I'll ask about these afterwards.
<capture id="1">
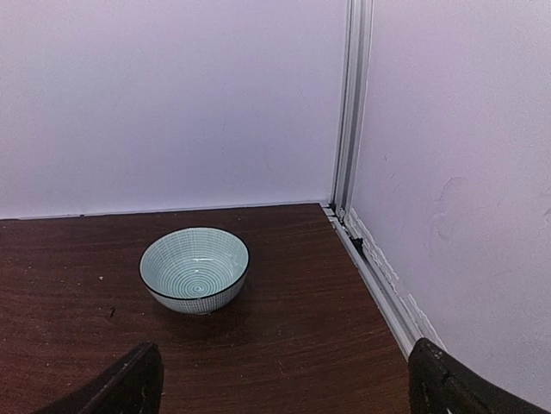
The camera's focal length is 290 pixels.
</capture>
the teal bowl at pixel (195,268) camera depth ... 31.3 cm
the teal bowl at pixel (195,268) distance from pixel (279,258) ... 11.4 cm
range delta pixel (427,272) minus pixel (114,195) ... -14.7 cm
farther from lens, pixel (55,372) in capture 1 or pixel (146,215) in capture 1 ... pixel (146,215) in capture 1
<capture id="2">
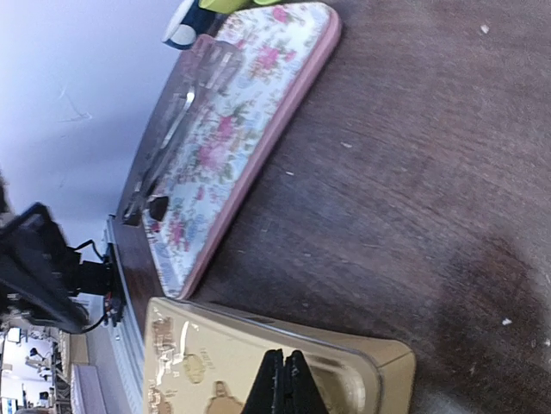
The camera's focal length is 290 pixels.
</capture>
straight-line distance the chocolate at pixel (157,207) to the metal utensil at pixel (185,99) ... 13.4 cm
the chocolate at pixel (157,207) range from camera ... 33.9 cm
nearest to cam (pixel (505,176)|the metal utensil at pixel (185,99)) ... pixel (505,176)
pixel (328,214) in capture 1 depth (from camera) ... 50.1 cm
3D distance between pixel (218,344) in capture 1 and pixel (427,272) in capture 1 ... 24.9 cm
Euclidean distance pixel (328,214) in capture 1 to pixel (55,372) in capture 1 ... 45.7 cm
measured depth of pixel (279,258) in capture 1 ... 37.9 cm
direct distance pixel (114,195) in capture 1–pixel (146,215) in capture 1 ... 8.0 cm
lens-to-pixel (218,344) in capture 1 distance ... 25.7 cm
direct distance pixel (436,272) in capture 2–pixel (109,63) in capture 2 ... 68.9 cm
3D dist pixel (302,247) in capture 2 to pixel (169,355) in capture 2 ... 11.6 cm
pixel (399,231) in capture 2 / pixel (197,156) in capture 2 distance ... 23.6 cm
